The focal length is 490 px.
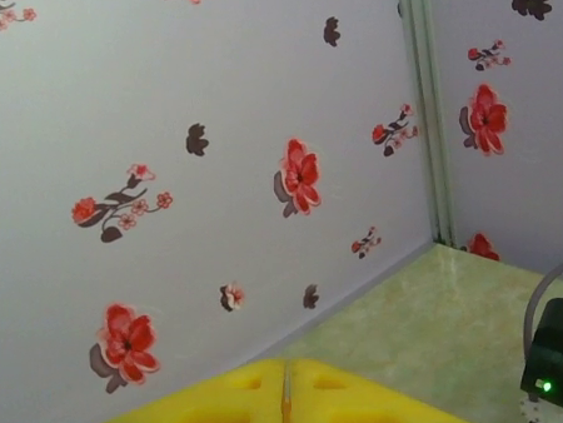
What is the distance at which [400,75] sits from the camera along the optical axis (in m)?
0.822

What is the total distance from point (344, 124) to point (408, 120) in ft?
0.482

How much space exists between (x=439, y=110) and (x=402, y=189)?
0.494ft

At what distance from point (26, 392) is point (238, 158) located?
0.383m

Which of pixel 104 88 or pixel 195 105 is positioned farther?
pixel 195 105

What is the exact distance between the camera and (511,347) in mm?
626

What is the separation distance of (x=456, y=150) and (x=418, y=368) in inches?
15.92

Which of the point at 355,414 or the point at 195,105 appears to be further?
the point at 195,105

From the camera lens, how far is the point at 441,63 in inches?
31.88

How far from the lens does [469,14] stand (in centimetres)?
73.6

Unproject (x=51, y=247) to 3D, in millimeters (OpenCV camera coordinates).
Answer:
(-261, 40, 559)

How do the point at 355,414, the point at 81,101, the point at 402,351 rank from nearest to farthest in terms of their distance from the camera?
the point at 355,414
the point at 81,101
the point at 402,351

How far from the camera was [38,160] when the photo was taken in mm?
534

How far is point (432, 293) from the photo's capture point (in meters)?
0.767

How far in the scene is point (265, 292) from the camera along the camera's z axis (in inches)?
29.25

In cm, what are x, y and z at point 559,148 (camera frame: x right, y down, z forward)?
(40.8, -9.3, 71.2)

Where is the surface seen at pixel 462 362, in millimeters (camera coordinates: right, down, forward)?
(228, 190, 621)

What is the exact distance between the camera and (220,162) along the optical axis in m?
0.661

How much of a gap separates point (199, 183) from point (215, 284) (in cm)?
14.6

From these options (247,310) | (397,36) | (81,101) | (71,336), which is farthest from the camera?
(397,36)

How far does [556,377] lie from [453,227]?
0.632 metres

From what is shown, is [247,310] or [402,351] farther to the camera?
[247,310]

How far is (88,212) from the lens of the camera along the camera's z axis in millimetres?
575
